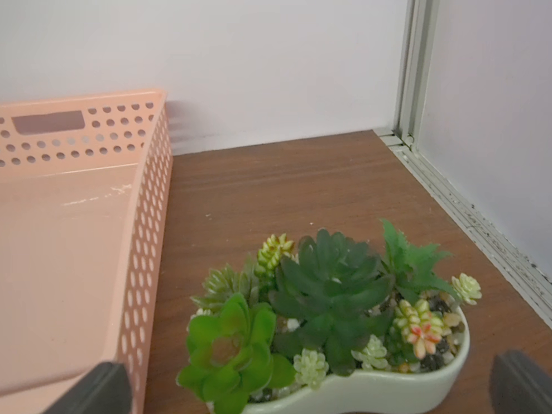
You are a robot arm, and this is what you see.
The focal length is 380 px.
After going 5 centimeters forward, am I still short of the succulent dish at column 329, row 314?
yes

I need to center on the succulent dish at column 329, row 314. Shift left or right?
right

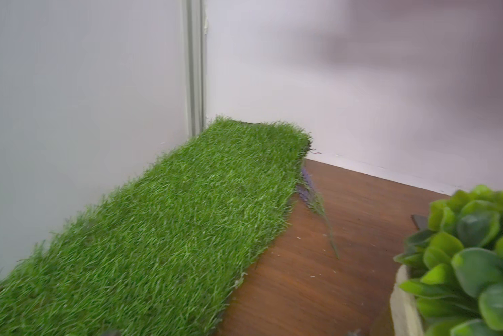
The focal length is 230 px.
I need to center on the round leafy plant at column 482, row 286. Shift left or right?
right

